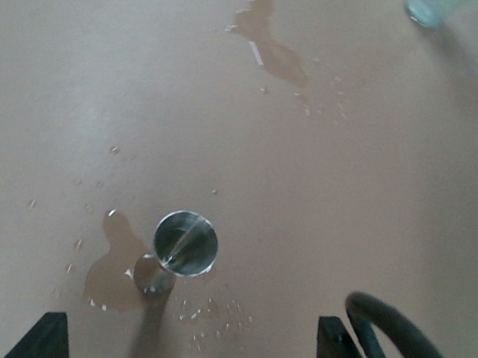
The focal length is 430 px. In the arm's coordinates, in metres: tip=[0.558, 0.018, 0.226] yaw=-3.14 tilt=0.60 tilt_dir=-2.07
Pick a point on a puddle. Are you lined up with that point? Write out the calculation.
Puddle: at (112, 269)
Where the gripper would land if it went straight down: (125, 356)
Error right in the image ~ -0.018 m
Error up in the image ~ 0.074 m
Image right, in the arm's axes = (cos(yaw), sin(yaw)) = (cos(-3.14), sin(-3.14)) = (-1.000, -0.002)
Image up, in the arm's axes = (-sin(yaw), cos(yaw)) = (0.002, -1.000)
Move = error right * image right + error up * image up = -0.018 * (-1.000, -0.002) + 0.074 * (0.002, -1.000) = (0.018, -0.074) m
Target = tip + move = (0.558, 0.018) + (0.018, -0.074) = (0.576, -0.056) m
Length of the move = sqrt(0.018**2 + (-0.074)**2) = 0.076 m
Lined up (within 0.02 m)? 0.076 >= 0.02, so no
